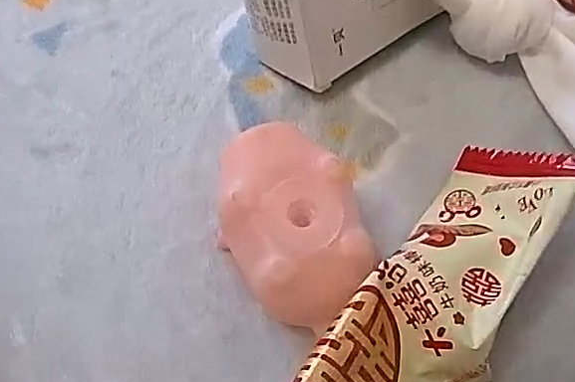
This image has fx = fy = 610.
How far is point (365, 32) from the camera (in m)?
0.181
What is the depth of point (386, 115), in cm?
18.5
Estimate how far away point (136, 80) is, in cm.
19.0
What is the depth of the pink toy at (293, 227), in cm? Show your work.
Actual span ≈ 3.3 cm
Opposite edges: (222, 249), (359, 207)
Span in pixels = √((359 - 222)² + (249 - 207)²) = 143 px
Depth = focal length × actual span / span in pixels = 610 × 3.3 / 143 = 14.1 cm
